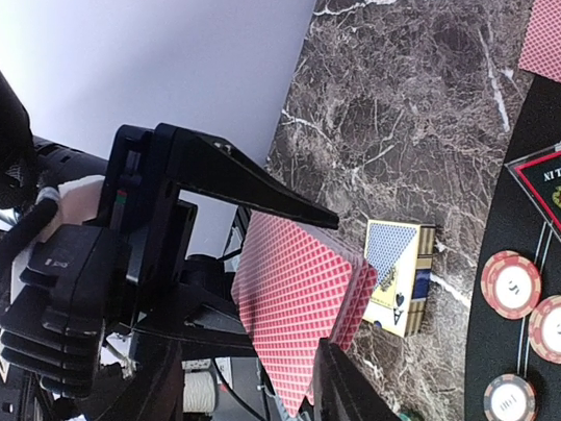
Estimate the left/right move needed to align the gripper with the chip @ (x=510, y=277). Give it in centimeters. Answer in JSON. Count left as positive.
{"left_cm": -16.3}
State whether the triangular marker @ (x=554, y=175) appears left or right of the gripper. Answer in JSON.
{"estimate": "right"}
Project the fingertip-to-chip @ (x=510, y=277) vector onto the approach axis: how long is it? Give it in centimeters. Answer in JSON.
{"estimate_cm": 7.0}
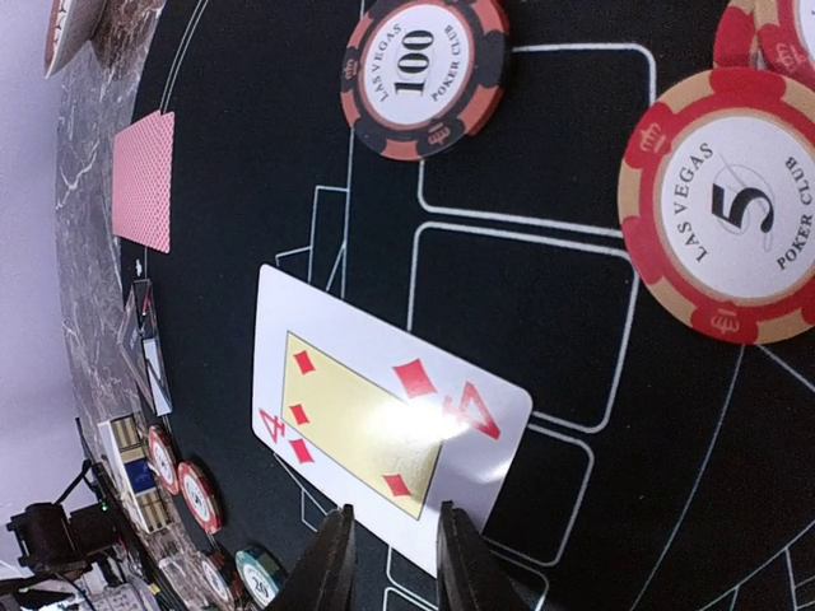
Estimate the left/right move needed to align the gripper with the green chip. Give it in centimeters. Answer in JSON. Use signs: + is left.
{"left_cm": 5.8}
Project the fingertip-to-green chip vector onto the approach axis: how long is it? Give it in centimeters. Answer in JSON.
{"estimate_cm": 3.1}
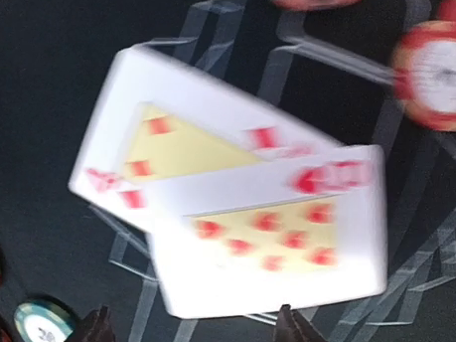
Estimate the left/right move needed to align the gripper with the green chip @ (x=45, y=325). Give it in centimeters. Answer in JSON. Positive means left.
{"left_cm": 7.6}
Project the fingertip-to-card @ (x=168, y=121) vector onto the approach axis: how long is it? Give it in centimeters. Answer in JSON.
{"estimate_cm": 5.5}
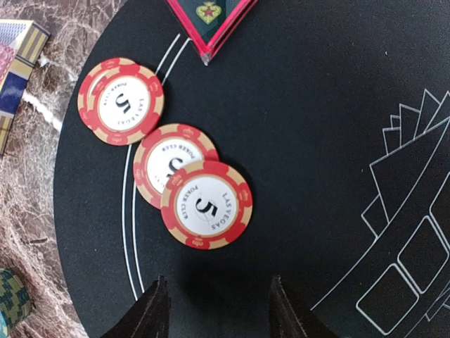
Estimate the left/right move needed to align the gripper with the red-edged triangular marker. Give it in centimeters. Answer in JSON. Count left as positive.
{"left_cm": 0.5}
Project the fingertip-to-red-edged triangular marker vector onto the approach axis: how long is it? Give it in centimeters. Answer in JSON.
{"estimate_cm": 6.5}
